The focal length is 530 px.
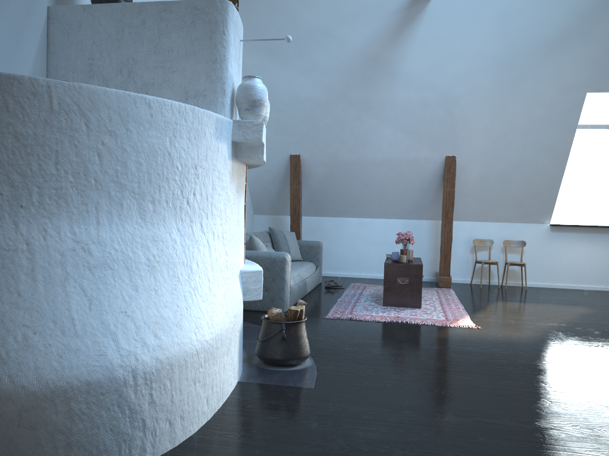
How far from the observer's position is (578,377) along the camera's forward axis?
3491mm

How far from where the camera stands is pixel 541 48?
6.15 m

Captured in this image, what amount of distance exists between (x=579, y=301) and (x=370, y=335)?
3.59m

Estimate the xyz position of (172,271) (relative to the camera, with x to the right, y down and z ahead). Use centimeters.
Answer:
(-64, 21, 255)

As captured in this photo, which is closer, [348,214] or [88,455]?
[88,455]

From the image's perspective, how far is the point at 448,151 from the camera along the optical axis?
729 centimetres

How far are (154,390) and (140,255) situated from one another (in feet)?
2.02

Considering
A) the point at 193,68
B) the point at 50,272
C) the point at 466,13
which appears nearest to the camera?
the point at 50,272

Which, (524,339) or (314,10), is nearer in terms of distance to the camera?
(524,339)

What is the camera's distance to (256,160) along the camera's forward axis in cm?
344

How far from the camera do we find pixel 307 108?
7192mm

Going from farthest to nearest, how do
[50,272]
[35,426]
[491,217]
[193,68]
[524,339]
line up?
1. [491,217]
2. [524,339]
3. [193,68]
4. [50,272]
5. [35,426]

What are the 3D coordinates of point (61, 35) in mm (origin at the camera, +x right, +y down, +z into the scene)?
(-1534, -1215, 3331)

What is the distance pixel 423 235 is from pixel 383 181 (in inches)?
43.9

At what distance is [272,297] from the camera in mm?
5369

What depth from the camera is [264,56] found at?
6.78 metres

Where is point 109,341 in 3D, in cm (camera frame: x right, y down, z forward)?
(-78, 45, 210)

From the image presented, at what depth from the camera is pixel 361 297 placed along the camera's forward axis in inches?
256

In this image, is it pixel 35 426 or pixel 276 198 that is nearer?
pixel 35 426

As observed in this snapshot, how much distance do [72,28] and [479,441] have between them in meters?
3.32

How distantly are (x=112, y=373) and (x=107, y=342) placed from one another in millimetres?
127

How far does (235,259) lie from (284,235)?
3928mm

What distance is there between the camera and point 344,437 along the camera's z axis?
97.0 inches
